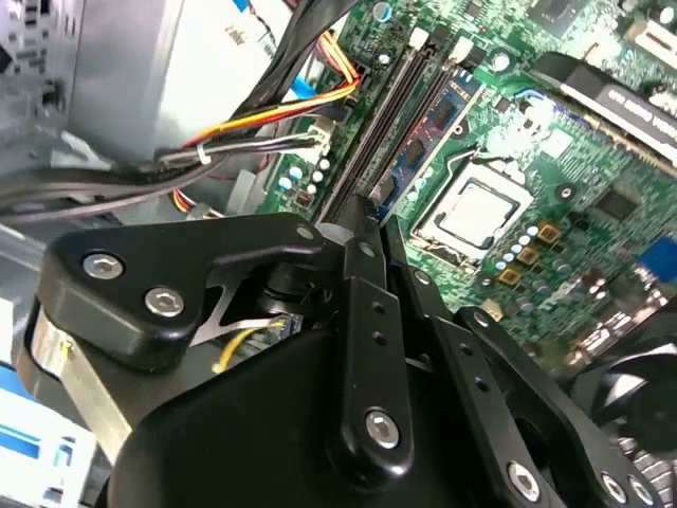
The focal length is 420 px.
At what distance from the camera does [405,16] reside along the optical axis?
20.7 centimetres

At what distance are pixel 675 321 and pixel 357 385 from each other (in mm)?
218

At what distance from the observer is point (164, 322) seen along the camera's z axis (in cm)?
7.0

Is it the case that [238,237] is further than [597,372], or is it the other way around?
[597,372]

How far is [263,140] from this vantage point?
0.660 feet

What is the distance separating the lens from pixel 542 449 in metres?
0.096

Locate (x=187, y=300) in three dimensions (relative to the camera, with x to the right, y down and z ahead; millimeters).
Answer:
(-27, 9, 76)

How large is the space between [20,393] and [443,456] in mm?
156

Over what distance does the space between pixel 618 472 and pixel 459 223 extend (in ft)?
0.603

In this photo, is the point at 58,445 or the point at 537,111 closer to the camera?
the point at 58,445

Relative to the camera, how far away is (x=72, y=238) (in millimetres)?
75

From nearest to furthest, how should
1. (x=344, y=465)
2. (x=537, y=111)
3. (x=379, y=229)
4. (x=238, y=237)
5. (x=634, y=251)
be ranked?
(x=344, y=465)
(x=238, y=237)
(x=379, y=229)
(x=537, y=111)
(x=634, y=251)

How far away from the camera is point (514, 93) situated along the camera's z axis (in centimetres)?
20.9

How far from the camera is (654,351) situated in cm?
22.0

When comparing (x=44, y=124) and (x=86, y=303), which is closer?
(x=86, y=303)

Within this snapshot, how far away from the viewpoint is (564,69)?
0.158 meters

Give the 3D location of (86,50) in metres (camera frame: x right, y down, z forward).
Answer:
(-0.155, -0.124, 0.256)

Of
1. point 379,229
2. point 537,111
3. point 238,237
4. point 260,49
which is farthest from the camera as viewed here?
point 537,111

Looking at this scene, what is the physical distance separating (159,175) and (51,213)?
0.160 feet

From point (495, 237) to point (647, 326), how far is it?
9.1 centimetres

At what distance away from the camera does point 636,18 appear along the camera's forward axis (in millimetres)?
194

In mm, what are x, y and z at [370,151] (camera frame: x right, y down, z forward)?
(19, -56, 239)
